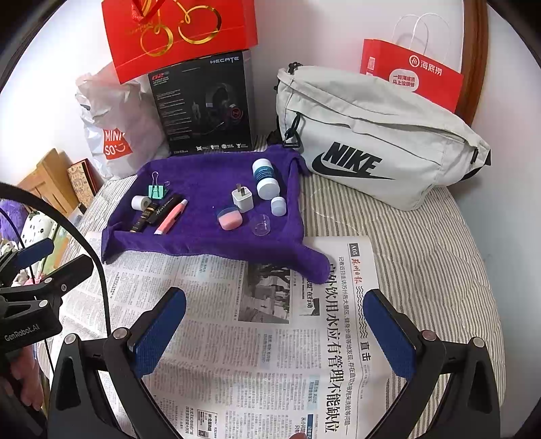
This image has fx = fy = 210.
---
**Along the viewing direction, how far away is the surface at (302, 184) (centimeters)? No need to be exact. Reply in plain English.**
The surface at (302, 184) lies at roughly 37 centimetres from the camera.

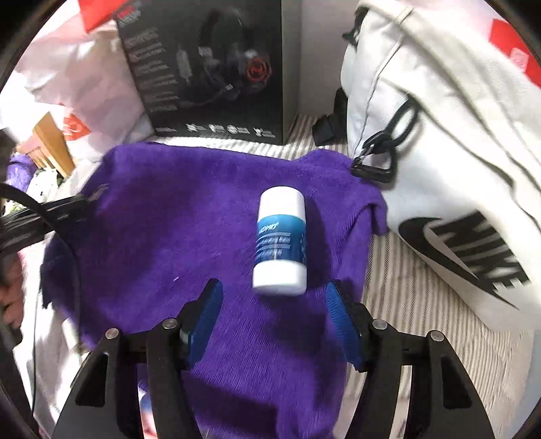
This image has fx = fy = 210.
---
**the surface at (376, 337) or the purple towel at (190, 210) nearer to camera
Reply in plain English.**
Out of the surface at (376, 337) and the purple towel at (190, 210), closest to the camera is the surface at (376, 337).

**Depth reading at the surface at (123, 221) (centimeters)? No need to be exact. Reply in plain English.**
Seen from the camera, the surface at (123, 221) lies at a depth of 19 centimetres.

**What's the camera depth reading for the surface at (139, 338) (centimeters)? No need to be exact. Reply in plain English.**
Seen from the camera, the surface at (139, 338) lies at a depth of 6 centimetres.

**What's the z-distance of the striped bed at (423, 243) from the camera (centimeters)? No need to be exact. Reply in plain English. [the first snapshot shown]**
The striped bed at (423, 243) has a depth from the camera of 28 centimetres.

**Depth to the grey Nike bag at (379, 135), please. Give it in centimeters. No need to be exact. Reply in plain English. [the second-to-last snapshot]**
The grey Nike bag at (379, 135) sits 27 centimetres from the camera.

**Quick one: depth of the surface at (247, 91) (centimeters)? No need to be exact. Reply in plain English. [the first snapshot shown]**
Relative to the camera, the surface at (247, 91) sits at a depth of 35 centimetres.

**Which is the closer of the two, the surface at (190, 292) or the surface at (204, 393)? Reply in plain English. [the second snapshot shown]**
Of the surface at (204, 393) and the surface at (190, 292), the one nearer the lens is the surface at (204, 393).

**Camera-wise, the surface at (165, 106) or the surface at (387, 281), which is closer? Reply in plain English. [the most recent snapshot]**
Between the surface at (387, 281) and the surface at (165, 106), the nearer to the camera turns out to be the surface at (387, 281).

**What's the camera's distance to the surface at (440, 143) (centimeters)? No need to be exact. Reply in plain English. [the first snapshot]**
The range from the camera to the surface at (440, 143) is 22 centimetres.

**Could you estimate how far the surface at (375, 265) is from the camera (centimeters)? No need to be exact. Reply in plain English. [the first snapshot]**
The distance between the lens and the surface at (375, 265) is 26 centimetres.

